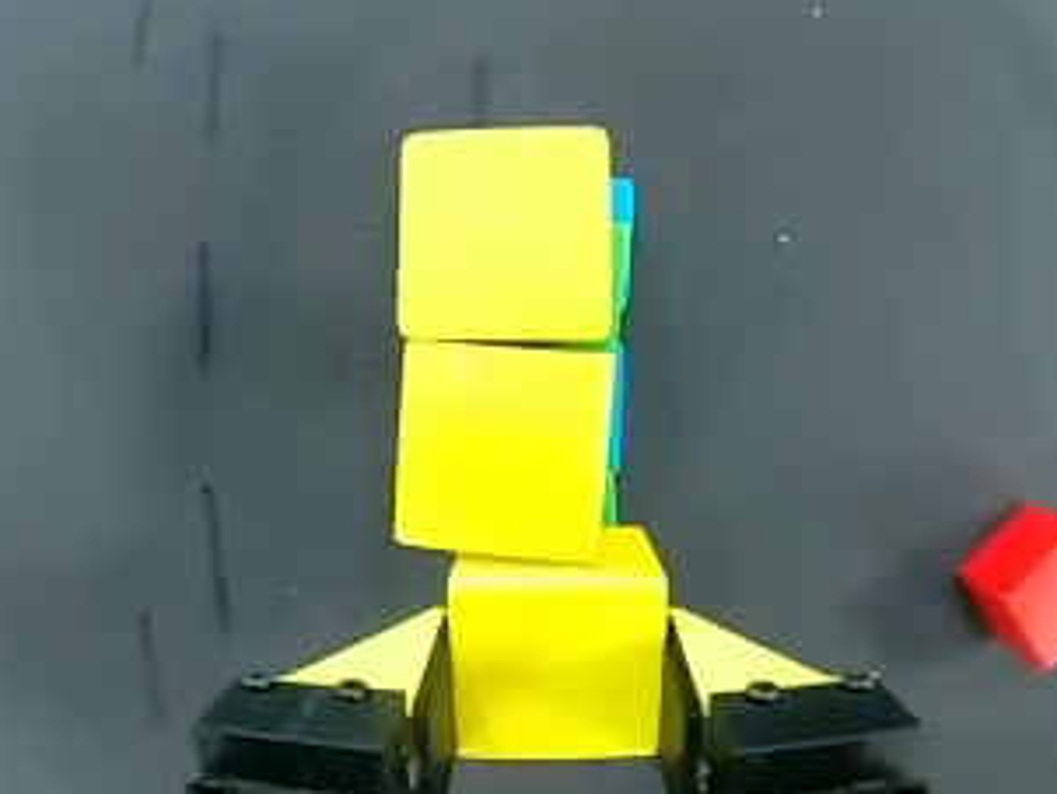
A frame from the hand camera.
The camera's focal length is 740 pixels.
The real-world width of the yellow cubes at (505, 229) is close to 30 mm.
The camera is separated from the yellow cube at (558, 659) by 101 mm.
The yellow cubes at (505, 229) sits 102 mm from the camera.
